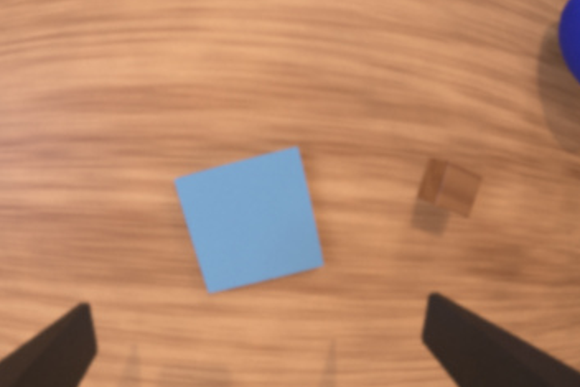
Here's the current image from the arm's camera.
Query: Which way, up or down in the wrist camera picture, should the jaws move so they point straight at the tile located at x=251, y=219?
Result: up
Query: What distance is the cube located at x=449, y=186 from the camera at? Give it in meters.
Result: about 0.147 meters
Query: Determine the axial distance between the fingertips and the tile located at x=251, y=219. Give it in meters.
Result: about 0.071 meters
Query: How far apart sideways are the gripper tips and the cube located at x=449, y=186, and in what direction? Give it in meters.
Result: 0.087 meters right
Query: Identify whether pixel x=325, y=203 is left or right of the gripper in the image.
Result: right
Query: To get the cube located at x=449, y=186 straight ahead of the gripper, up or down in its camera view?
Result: up
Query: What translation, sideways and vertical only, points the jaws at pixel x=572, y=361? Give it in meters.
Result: 0.260 meters right / 0.094 meters down
